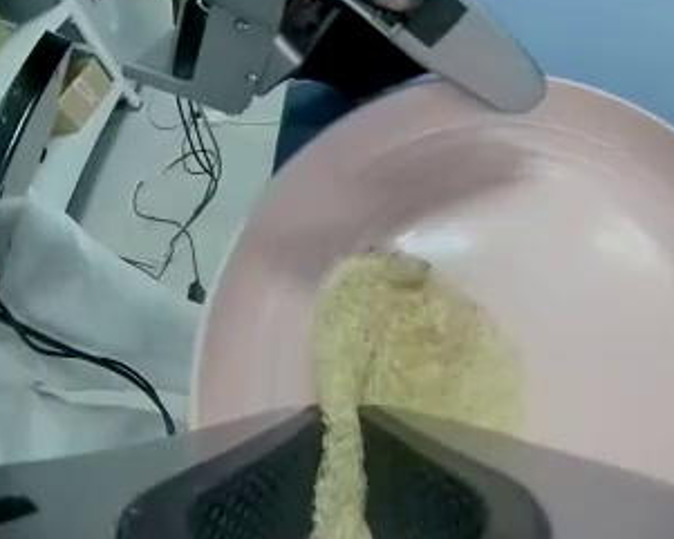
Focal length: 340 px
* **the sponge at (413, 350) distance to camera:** 5.0 inches
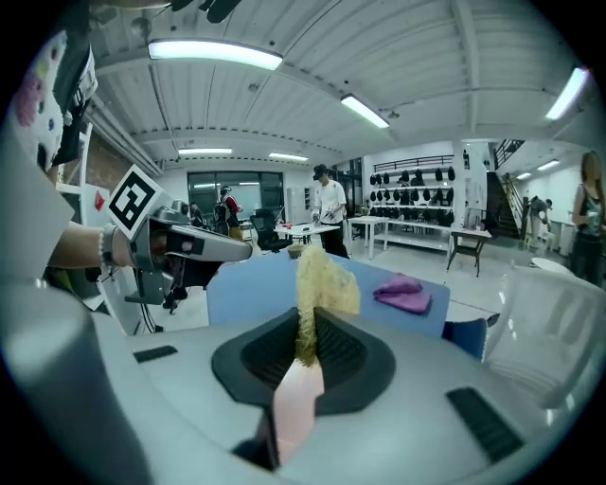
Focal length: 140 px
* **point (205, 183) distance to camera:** 144.6 inches
